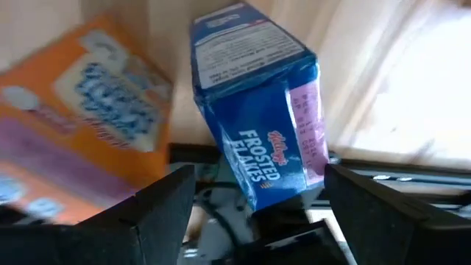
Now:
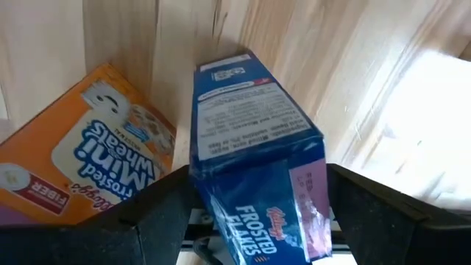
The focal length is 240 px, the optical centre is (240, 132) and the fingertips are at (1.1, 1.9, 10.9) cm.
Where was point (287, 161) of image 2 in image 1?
[283, 83]
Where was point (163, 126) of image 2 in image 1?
[161, 79]
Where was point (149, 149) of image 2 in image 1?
[148, 97]
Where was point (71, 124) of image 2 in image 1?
[70, 62]
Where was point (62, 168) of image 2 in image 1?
[66, 99]
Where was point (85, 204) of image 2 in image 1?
[89, 132]
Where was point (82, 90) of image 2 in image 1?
[78, 35]
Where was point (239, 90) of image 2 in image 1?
[234, 31]
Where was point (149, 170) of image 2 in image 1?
[149, 114]
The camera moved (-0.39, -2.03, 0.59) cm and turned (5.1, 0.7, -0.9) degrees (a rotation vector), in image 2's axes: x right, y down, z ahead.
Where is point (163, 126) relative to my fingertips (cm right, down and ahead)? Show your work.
In image 1: (161, 79)
Lens distortion: small
Corrected for the turn = (161, 79) rotated by (-5.1, -0.7, 0.9) degrees = (160, 100)
Disparity in y = 100 - 126 = -26 px
Pixels from centre = 100 - 132 = -32 px
Depth = (focal length * move down - pixels from centre * move ahead) / disparity = (240 * (-2.03) - (-32) * 0.59) / (-26) = (-487.2 - (-18.88)) / (-26) = -468.32 / (-26) = 18.0 cm
Right of the camera = (x - centre x) * depth / focal length = (163 - 240) * 18.0 / 240 = -5.8 cm
Down from the camera = (y - centre y) * depth / focal length = (126 - 132) * 18.0 / 240 = -0.5 cm
Offset = (right, down, depth) - fingertips = (-5.8, -0.5, 18.0) - (1.1, 1.9, 10.9) = (-6.9, -2.4, 7.1) cm
Between the fingers? no
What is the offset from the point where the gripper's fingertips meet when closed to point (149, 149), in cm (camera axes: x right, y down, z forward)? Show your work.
In image 1: (148, 97)
Lens distortion: small
Corrected for the turn = (148, 97) rotated by (-5.1, -0.7, 0.9) degrees = (146, 117)
Disparity in y = 117 - 149 = -32 px
Pixels from centre = 117 - 132 = -15 px
Depth = (focal length * move down - pixels from centre * move ahead) / disparity = (240 * (-2.03) - (-15) * 0.59) / (-32) = (-487.2 - (-8.85)) / (-32) = -478.35 / (-32) = 14.9 cm
Right of the camera = (x - centre x) * depth / focal length = (149 - 240) * 14.9 / 240 = -5.6 cm
Down from the camera = (y - centre y) * depth / focal length = (149 - 132) * 14.9 / 240 = 1.1 cm
Offset = (right, down, depth) - fingertips = (-5.6, 1.1, 14.9) - (1.1, 1.9, 10.9) = (-6.7, -0.8, 4.0) cm
Between the fingers? no
